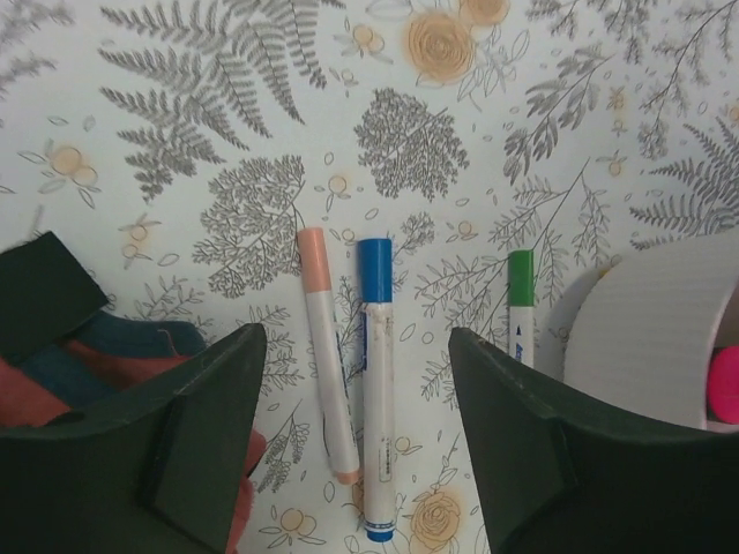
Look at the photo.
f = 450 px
(1) Give me the side offset to the green-capped pen at (x=520, y=305), measured from the fingertips. Measure in cm.
Solution: The side-to-side move that centers the gripper on the green-capped pen at (x=520, y=305) is 8.6cm to the right.
(2) How far forward, along the gripper's axis, is the green-capped pen at (x=520, y=305) from the tips of the jaws? Measure in cm.
Solution: The remaining forward travel before the fingers are even with the green-capped pen at (x=520, y=305) is 6.2cm.
